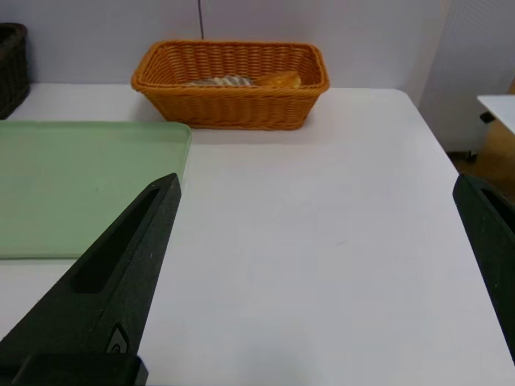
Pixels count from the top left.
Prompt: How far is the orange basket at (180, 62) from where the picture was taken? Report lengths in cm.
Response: Roughly 67.1cm

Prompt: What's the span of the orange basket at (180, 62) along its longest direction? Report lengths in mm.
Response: Roughly 291mm

